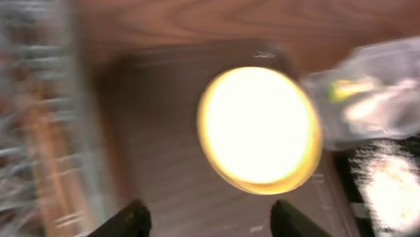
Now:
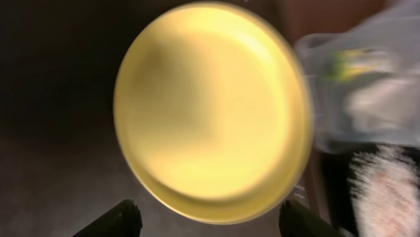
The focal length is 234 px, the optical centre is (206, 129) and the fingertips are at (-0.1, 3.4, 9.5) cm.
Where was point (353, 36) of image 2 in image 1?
[340, 71]
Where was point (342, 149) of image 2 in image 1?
[345, 147]
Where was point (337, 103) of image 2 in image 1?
[337, 117]
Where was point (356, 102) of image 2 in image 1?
[350, 113]
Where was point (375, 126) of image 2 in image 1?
[368, 128]
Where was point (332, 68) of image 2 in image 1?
[328, 93]
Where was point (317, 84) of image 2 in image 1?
[320, 105]
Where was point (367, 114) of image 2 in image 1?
[360, 121]
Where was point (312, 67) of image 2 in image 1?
[315, 94]
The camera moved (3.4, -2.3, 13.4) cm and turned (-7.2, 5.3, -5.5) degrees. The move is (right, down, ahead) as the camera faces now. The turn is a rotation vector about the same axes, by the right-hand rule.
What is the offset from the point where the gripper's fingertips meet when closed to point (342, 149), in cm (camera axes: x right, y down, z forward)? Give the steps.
Match in image 1: (345, 147)
Lens distortion: small
Corrected for the turn = (345, 147) rotated by (7.2, -5.3, 5.5) degrees = (316, 129)
Parallax in x = 316 - 342 = -26 px
Pixels from centre = 316 - 206 = 110 px
Depth = (focal length * move right - pixels from centre * move ahead) / parallax = (234 * 3.4 - 110 * 13.4) / (-26) = (795.6 - 1474) / (-26) = -678.4 / (-26) = 26.1 cm
Right of the camera = (x - centre x) * depth / focal length = (342 - 206) * 26.1 / 234 = 15.2 cm
Down from the camera = (y - centre y) * depth / focal length = (149 - 129) * 26.1 / 234 = 2.2 cm
Offset = (right, down, depth) - fingertips = (15.2, 2.2, 26.1) - (-0.1, 3.4, 9.5) = (15.3, -1.2, 16.6) cm
If I closed now, would that point be between the fingertips? no
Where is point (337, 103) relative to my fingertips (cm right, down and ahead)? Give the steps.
Match in image 1: (337, 117)
Lens distortion: small
Corrected for the turn = (337, 117) rotated by (7.2, -5.3, 5.5) degrees = (313, 100)
Parallax in x = 313 - 337 = -24 px
Pixels from centre = 313 - 206 = 107 px
Depth = (focal length * move right - pixels from centre * move ahead) / parallax = (234 * 3.4 - 107 * 13.4) / (-24) = (795.6 - 1433.8) / (-24) = -638.2 / (-24) = 26.6 cm
Right of the camera = (x - centre x) * depth / focal length = (337 - 206) * 26.6 / 234 = 14.9 cm
Down from the camera = (y - centre y) * depth / focal length = (103 - 129) * 26.6 / 234 = -3.0 cm
Offset = (right, down, depth) - fingertips = (14.9, -3.0, 26.6) - (-0.1, 3.4, 9.5) = (15.0, -6.4, 17.1) cm
If I closed now, would that point be between the fingertips? no
